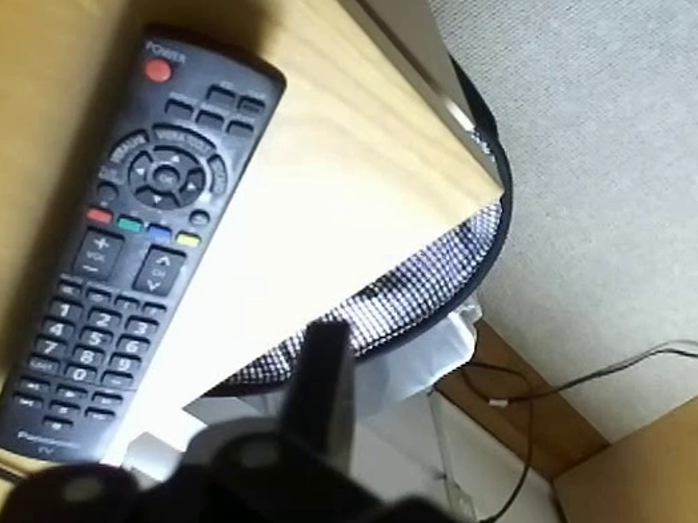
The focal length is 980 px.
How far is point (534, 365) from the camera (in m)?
1.584
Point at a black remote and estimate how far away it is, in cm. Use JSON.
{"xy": [200, 92], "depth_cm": 31.6}
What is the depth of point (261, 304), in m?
0.409
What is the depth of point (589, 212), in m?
1.385
